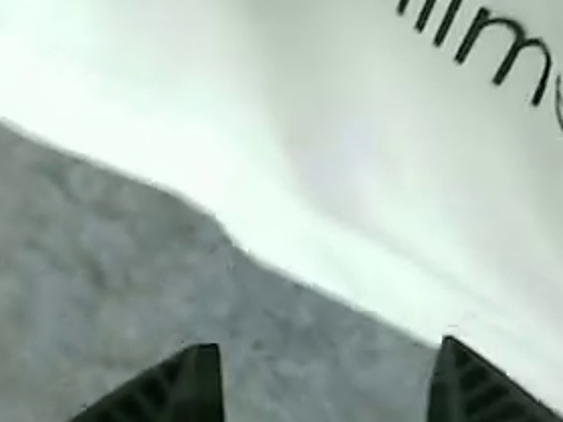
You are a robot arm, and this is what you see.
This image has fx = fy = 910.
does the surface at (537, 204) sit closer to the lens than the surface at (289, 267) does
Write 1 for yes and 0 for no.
1
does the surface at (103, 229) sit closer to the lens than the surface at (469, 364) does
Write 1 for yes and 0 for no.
0
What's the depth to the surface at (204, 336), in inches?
8.9 inches
